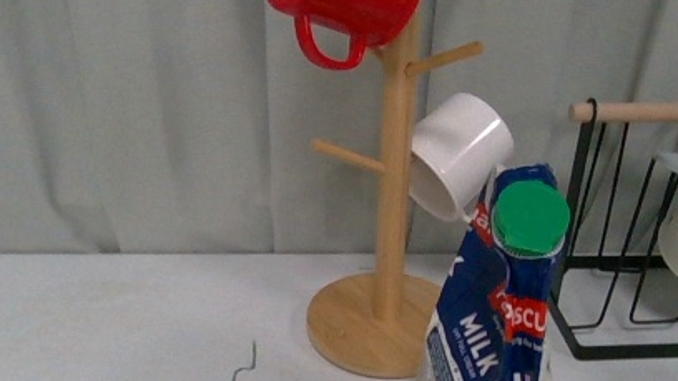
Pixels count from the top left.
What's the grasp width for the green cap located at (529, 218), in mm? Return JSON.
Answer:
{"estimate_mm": 29}
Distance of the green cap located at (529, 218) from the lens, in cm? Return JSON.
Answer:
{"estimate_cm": 26}
